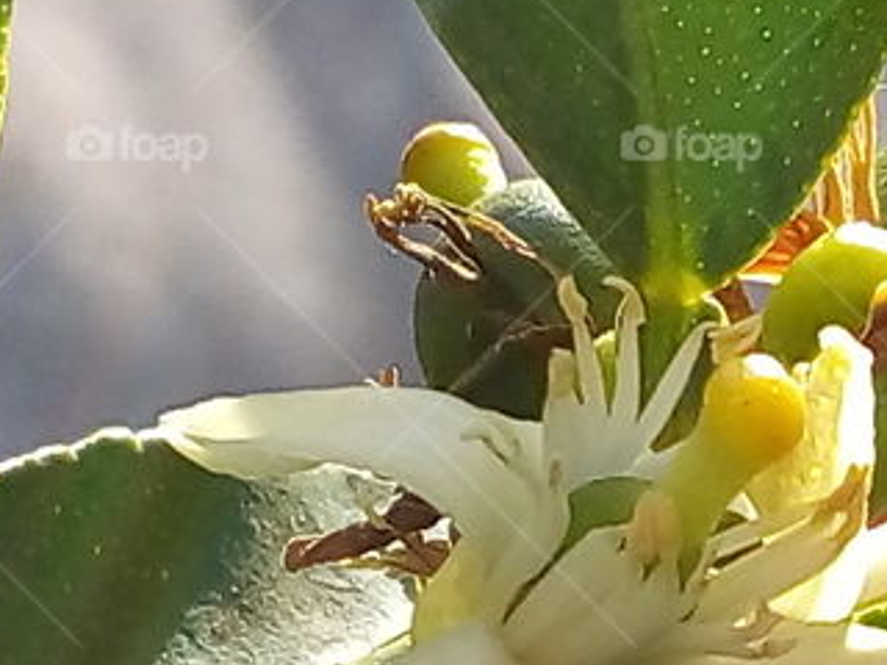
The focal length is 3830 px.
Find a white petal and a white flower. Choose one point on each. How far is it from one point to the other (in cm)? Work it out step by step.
White petal: at (392, 450), depth ≈ 15.6 cm
White flower: at (616, 608), depth ≈ 15.5 cm
Gap in the image plane ≈ 1.1 cm
Depth gap = 15.6 − 15.5 = 0.1 cm
Distance = √(gap in the image plane² + depth gap²) = √(1.1² + 0.1²) = 1.1 cm
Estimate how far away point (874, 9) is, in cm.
15.8
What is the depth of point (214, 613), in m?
0.198
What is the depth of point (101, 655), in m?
0.196
